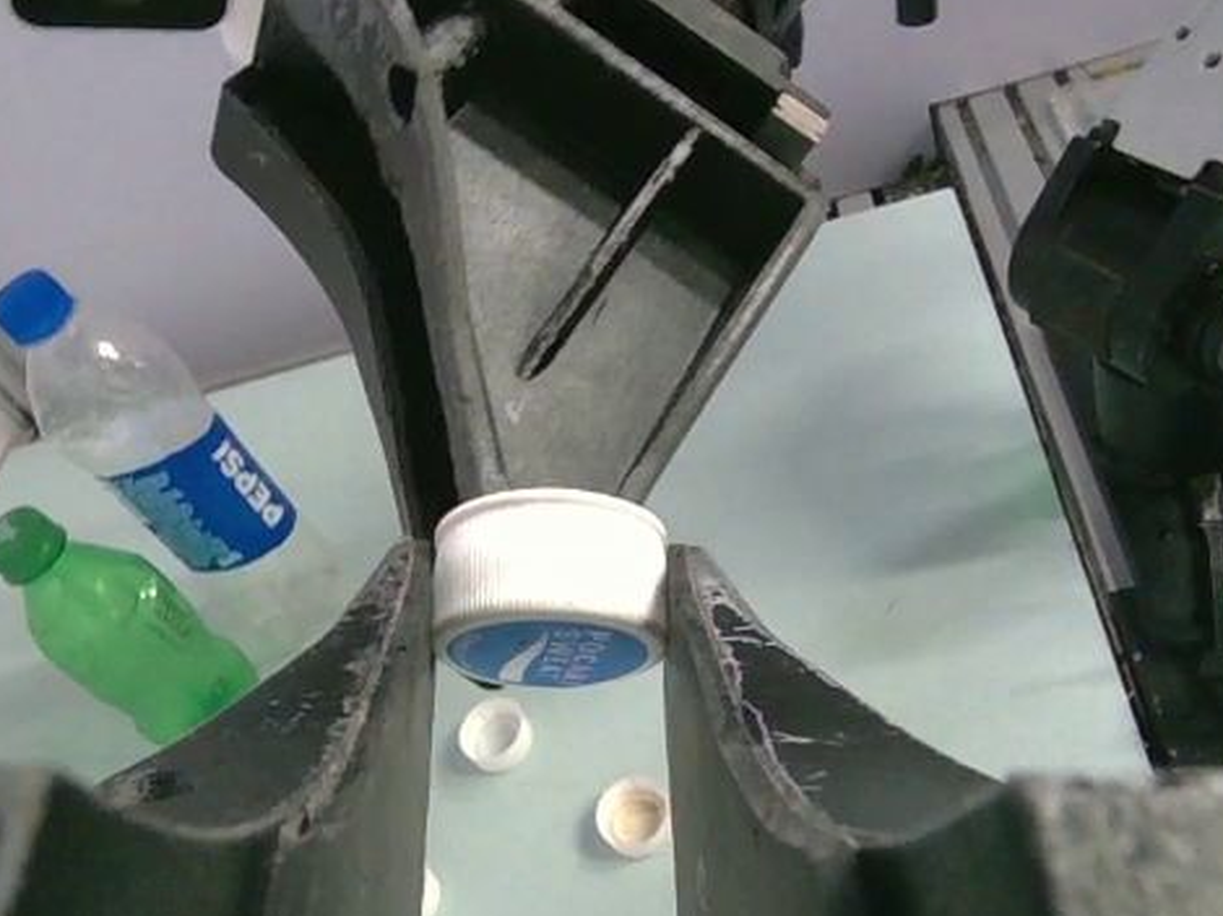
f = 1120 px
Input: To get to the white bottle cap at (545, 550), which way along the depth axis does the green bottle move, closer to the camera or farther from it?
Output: closer
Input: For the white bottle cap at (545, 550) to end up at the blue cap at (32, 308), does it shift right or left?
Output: left
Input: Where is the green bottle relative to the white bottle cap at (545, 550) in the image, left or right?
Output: left
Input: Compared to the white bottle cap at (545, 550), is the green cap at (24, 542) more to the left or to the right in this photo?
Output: left
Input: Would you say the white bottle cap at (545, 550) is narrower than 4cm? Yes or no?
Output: yes
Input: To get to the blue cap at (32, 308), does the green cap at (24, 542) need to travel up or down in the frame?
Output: up
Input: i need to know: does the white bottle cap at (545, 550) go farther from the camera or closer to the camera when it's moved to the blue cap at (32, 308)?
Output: farther
